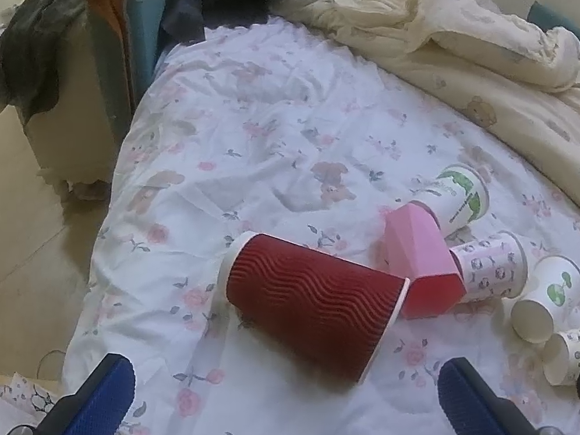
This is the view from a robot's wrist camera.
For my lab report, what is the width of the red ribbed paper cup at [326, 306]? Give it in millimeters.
I'd estimate 74 millimeters.
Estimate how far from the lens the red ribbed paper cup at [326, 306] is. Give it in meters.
I'd say 0.231 meters.
